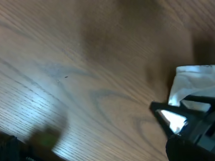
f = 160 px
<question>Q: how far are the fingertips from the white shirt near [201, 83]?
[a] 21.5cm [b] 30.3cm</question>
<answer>b</answer>
